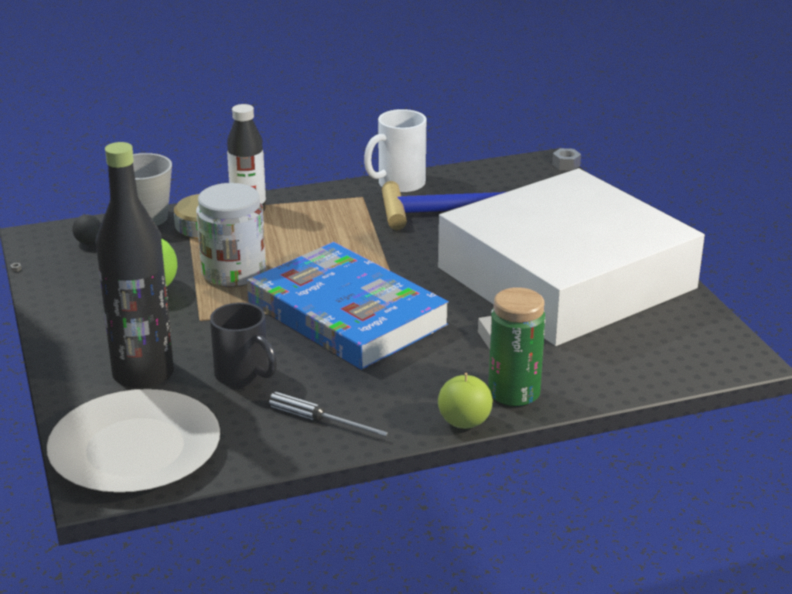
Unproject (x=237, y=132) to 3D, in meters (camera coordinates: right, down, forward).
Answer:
(-0.229, -0.238, 2.004)

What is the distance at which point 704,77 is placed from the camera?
174.71 inches

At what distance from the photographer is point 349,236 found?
2.009 m

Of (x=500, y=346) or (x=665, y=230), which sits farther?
(x=665, y=230)

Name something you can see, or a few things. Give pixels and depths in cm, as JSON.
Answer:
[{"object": "book", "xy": [348, 304], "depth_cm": 177.7}, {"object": "jar", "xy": [230, 234], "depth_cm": 183.4}]

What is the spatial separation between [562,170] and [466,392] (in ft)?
2.379

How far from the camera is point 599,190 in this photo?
1955 millimetres

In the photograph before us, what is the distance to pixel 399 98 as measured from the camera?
428.3 centimetres

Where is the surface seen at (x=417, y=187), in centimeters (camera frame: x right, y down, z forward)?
(3.3, -17.0, 214.4)

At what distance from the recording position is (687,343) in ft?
5.798

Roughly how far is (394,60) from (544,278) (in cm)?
292.6

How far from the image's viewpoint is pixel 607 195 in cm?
194.3

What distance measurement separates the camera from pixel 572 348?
175.6 centimetres

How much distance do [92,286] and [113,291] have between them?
0.942ft

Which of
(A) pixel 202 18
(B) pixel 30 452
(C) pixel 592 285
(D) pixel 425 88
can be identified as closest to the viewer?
(C) pixel 592 285

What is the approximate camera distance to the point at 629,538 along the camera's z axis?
2512 mm

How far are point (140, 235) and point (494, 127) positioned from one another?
2.614m

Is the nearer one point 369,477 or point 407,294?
point 369,477
